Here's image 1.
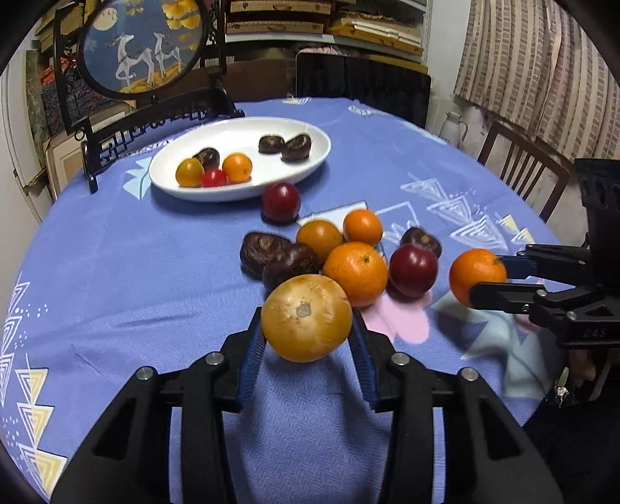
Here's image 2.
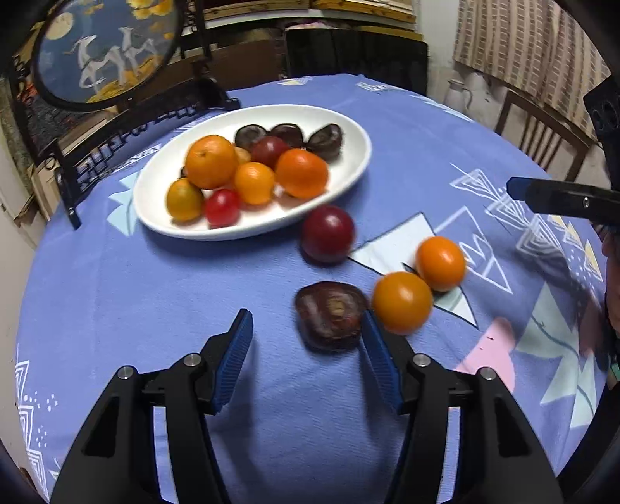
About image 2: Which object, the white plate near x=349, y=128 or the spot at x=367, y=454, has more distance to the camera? The white plate near x=349, y=128
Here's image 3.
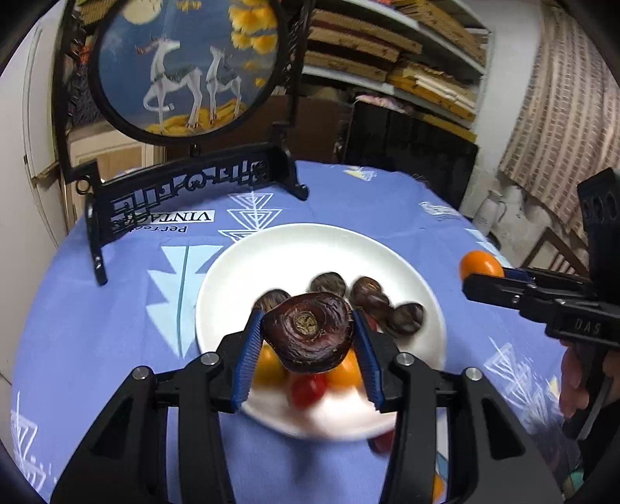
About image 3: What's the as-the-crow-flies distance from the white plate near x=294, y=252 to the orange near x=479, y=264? 21.8 centimeters
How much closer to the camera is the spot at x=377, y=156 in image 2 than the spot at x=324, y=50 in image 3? 56.3 centimeters
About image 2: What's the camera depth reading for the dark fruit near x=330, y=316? 12.3 centimeters
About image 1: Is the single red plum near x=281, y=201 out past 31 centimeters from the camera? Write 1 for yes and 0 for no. 0
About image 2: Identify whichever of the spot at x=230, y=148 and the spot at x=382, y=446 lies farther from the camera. The spot at x=230, y=148
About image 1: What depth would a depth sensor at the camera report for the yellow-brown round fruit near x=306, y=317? 10.0 centimeters
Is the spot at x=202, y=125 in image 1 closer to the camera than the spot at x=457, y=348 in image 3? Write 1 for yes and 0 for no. 0
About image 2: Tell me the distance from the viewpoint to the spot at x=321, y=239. 15.1 centimeters
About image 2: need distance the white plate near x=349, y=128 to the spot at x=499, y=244 20.5 centimeters
